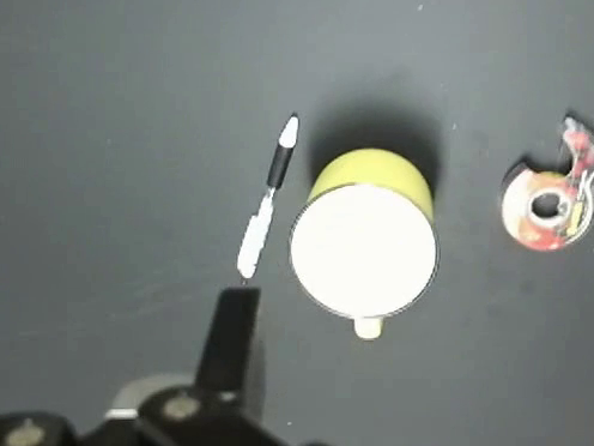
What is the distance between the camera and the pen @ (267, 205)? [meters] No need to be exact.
0.64 m

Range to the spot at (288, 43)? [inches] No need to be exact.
23 in

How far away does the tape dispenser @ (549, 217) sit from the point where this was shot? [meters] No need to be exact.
0.61 m

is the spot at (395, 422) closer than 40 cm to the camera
no

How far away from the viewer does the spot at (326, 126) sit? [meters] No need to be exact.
0.61 m

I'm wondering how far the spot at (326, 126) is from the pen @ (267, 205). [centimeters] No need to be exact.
7 cm

